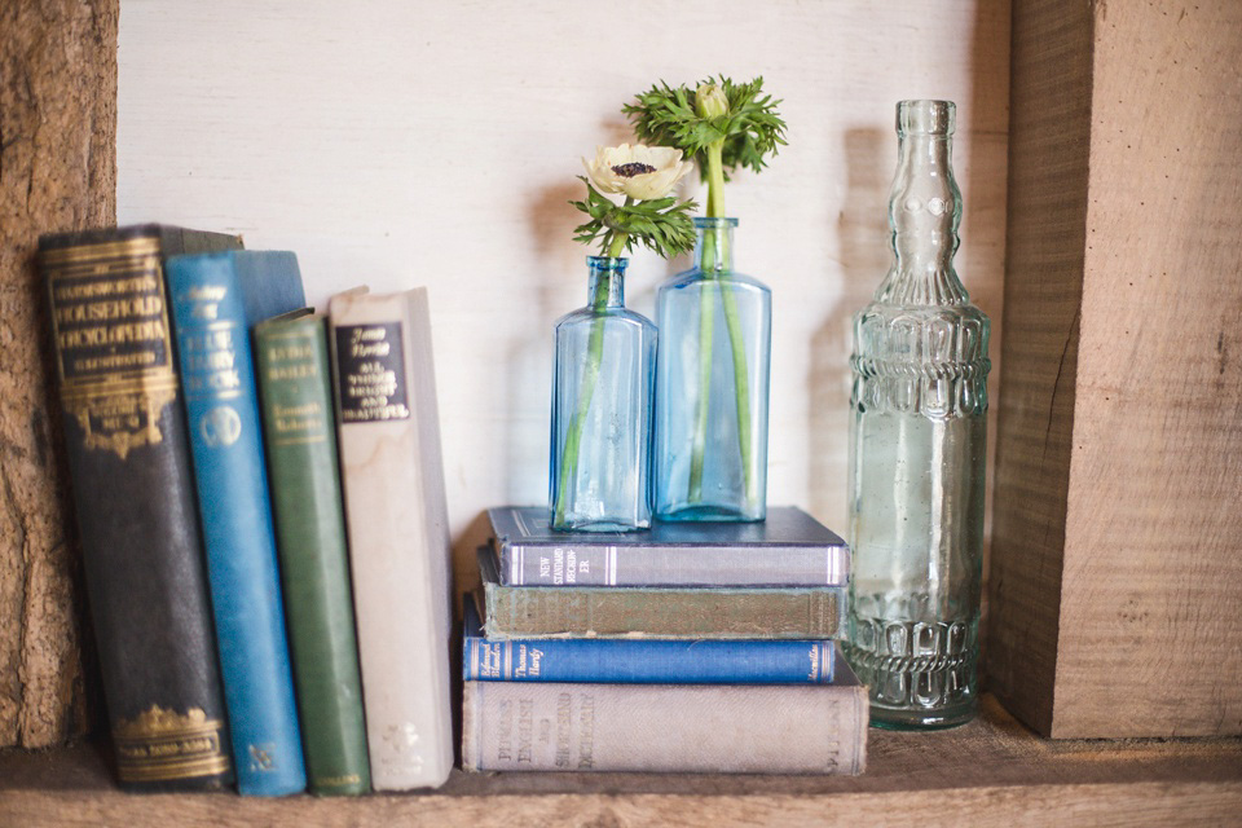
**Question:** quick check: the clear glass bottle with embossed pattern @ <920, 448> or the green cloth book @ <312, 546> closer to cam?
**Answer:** green cloth book

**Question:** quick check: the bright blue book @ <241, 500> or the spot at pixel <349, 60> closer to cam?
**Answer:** bright blue book @ <241, 500>

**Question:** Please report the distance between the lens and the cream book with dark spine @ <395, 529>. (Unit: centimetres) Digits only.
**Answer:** 66.0

